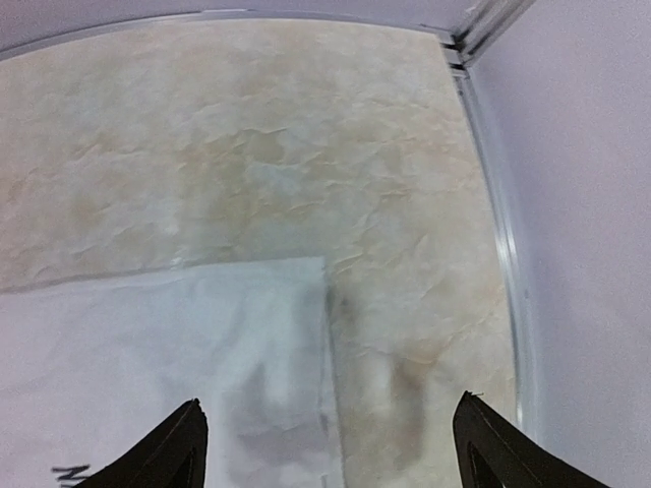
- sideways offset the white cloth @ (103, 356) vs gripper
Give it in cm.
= left by 14.8
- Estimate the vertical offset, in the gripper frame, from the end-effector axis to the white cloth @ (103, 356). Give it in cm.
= down by 5.9
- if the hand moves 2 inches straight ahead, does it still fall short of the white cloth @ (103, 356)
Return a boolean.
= true
